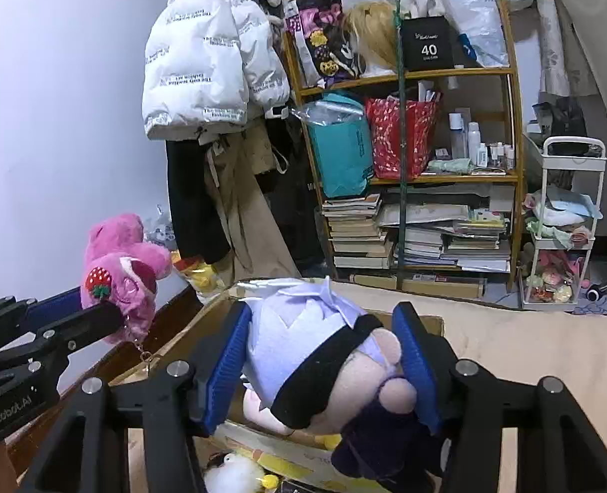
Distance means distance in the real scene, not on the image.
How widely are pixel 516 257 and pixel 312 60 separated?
91.7 centimetres

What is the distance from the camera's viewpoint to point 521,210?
76.6cm

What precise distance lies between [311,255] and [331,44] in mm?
779

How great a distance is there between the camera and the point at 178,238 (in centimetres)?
103.7

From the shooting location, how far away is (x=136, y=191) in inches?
41.26

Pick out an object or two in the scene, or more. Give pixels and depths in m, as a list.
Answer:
- plush doll (324, 362): 0.095 m

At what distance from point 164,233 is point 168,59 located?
0.62 m

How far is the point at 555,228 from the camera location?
614 mm

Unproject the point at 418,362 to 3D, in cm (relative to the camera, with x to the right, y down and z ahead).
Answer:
(3.4, 3.6, 8.5)

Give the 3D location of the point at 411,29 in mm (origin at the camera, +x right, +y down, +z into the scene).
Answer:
(296, -608, 671)

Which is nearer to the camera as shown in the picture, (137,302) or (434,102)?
(137,302)

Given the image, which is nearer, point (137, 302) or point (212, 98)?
point (137, 302)

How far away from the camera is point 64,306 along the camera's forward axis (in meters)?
0.14

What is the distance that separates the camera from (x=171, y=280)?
1.25 m

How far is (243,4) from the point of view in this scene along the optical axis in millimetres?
714

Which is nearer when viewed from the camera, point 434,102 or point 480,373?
point 480,373

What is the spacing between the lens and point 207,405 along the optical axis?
0.07 m

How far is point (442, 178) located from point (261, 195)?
1.972ft
